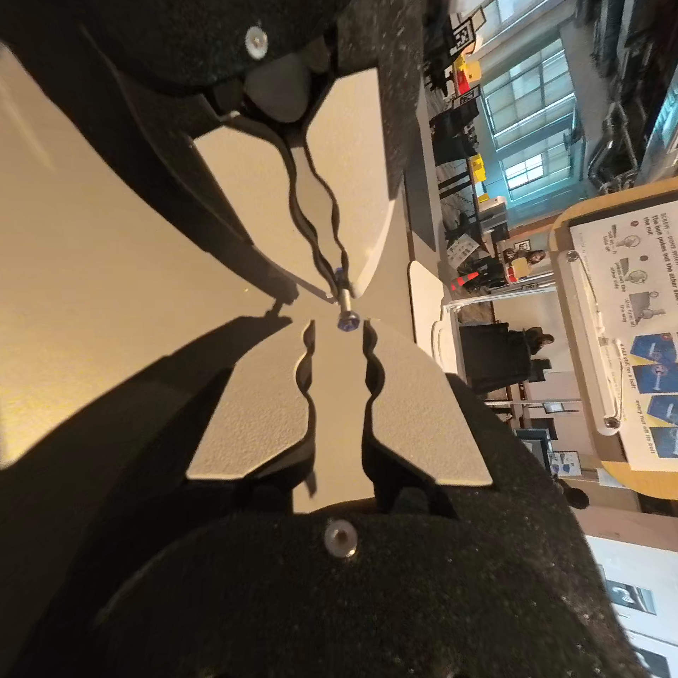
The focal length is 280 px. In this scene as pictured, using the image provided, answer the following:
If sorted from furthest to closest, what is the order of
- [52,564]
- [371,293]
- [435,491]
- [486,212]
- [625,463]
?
[486,212] > [625,463] > [371,293] > [52,564] > [435,491]

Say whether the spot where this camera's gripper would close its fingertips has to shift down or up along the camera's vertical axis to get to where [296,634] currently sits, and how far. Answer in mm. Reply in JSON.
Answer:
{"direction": "down", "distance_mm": 51}

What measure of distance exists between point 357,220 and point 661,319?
1.272ft

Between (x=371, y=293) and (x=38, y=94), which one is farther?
(x=371, y=293)

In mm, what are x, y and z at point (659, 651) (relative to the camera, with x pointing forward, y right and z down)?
(4939, 5571, 5430)

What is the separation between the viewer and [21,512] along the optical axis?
8.2 cm

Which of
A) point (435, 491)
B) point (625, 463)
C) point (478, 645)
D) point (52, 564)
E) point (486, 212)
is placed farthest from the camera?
point (486, 212)

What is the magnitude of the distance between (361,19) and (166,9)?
0.169 feet

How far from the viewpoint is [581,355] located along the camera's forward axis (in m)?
0.326

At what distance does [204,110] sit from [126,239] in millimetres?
59

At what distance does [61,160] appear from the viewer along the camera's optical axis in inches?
4.04

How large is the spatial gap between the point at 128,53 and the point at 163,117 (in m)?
0.015

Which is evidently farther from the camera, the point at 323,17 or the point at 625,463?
the point at 625,463

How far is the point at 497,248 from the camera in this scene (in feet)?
15.688

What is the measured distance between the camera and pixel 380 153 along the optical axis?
102 mm

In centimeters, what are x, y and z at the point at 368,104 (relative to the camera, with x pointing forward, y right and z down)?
(9.3, 1.0, -7.6)

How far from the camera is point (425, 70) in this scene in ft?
12.690

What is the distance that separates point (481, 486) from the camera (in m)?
0.060

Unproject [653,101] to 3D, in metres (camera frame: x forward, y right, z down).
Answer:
(4.314, 4.769, -3.602)

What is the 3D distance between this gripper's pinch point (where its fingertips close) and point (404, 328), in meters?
0.184

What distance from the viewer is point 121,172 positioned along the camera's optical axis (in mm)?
118

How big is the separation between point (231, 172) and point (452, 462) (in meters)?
0.116

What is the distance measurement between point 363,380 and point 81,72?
0.220m

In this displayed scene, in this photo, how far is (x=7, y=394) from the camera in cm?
8.4

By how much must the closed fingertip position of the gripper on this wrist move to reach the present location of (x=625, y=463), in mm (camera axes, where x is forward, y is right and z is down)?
(158, 304, 143)

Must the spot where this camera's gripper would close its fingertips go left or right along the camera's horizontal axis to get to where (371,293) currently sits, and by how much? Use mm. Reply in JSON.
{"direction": "right", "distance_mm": 31}
